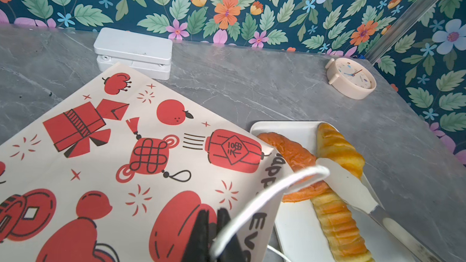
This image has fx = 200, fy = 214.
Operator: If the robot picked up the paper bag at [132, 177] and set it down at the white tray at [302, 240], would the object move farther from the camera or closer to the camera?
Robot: farther
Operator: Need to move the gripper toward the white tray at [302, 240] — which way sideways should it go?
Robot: right
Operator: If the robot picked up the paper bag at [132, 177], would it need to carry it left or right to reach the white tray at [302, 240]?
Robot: right
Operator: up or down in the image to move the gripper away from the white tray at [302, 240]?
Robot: up
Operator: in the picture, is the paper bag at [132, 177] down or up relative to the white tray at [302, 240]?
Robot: up
